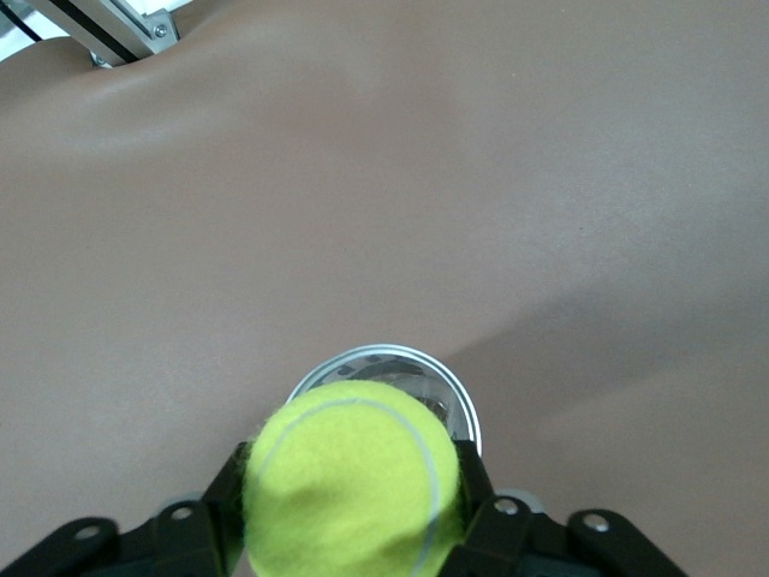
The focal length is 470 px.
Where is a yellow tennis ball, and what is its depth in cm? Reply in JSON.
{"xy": [351, 480], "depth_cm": 11.3}
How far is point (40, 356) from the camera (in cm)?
40.4
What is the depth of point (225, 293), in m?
0.389
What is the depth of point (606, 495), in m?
0.349
